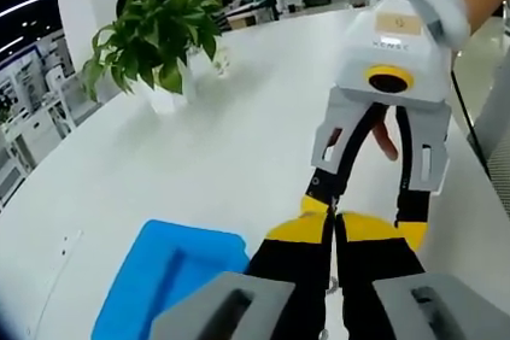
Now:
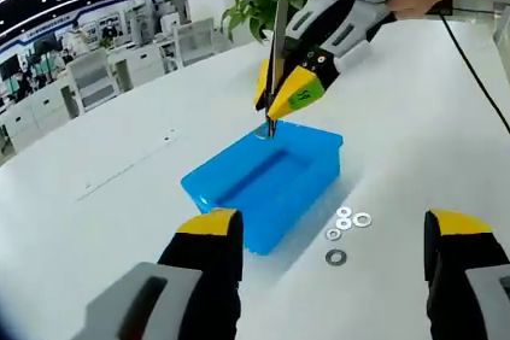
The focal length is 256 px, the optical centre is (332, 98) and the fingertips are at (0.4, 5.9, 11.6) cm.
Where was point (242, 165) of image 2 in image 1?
[145, 285]
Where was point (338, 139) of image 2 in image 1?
[238, 240]
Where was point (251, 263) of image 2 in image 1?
out of view
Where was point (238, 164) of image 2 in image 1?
[140, 285]
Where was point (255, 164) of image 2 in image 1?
[157, 279]
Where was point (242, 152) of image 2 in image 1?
[140, 264]
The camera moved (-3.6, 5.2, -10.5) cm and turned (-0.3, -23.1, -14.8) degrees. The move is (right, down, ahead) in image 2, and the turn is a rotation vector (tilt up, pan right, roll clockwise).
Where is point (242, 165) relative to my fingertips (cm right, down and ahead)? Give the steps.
In image 1: (145, 285)
Lens distortion: too large to triangulate
Depth ≈ 31.5 cm
Right of the camera ≈ -11.8 cm
Down from the camera ≈ 8.8 cm
Offset = (right, down, depth) - fingertips = (-11.8, 8.8, 31.5) - (0.4, 5.9, 11.6) = (-12.2, 2.9, 19.9) cm
If I closed now, would that point be between the fingertips? no
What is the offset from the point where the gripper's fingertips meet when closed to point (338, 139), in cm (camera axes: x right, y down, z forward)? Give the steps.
In image 1: (238, 240)
Lens distortion: too large to triangulate
Depth ≈ 30.7 cm
Right of the camera = (x - centre x) * depth / focal length = (338 - 332) * 30.7 / 256 = 0.7 cm
Down from the camera = (y - centre y) * depth / focal length = (139 - 98) * 30.7 / 256 = 4.9 cm
Offset = (right, down, depth) - fingertips = (0.7, 4.9, 30.7) - (0.4, 5.9, 11.6) = (0.3, -1.0, 19.1) cm
If I closed now, would that point be between the fingertips? no
